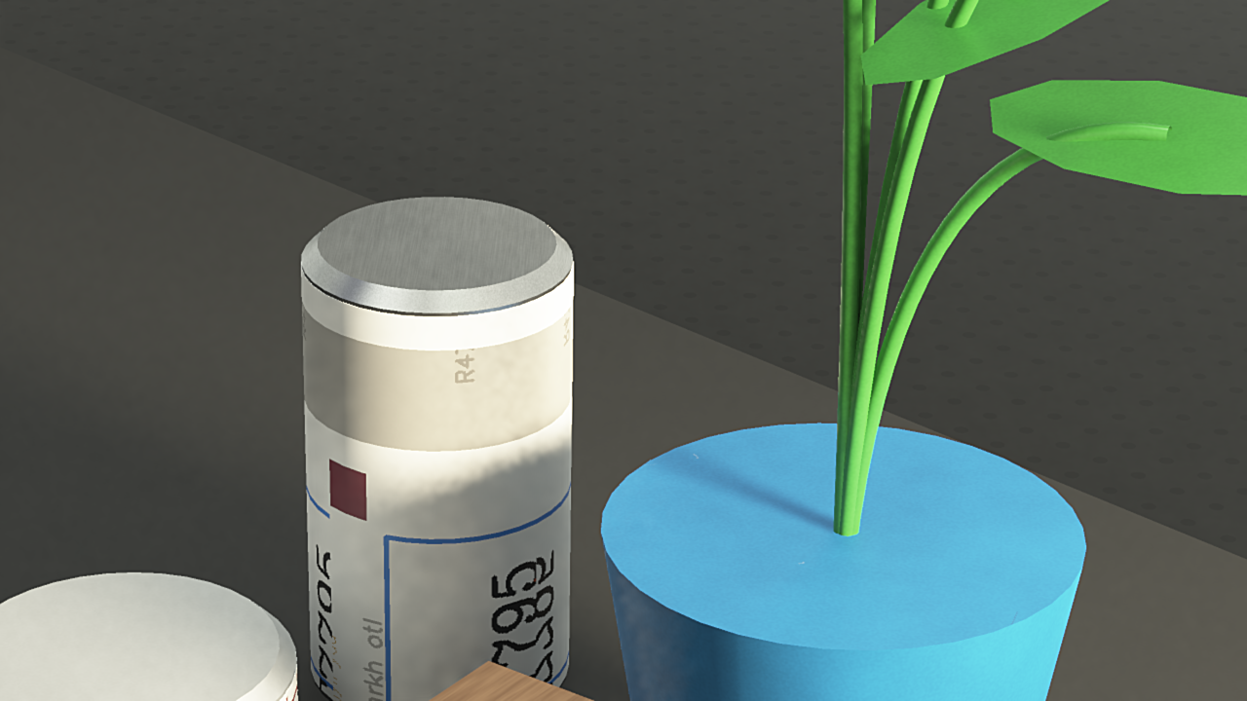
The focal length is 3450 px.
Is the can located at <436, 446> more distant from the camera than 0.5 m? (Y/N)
Y

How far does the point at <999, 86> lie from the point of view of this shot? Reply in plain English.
It's 3.74 m away.

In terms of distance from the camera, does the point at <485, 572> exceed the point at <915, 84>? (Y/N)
Y

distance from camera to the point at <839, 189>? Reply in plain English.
Estimated at 3.46 m.

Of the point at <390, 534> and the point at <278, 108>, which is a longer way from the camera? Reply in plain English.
The point at <278, 108>, by depth.

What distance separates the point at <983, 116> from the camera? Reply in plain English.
It's roughly 3.65 m from the lens.

